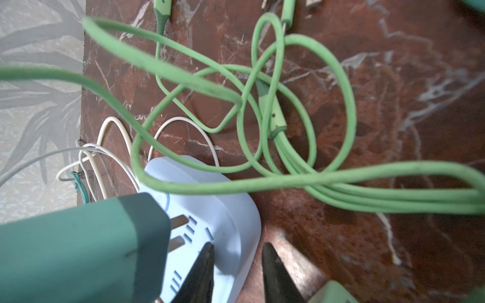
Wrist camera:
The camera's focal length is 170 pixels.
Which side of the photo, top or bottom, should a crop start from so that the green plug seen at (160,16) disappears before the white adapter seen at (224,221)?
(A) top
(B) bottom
A
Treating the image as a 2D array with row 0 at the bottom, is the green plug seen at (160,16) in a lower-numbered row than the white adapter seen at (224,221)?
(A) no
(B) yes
A
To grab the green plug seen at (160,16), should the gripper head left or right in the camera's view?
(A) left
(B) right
A
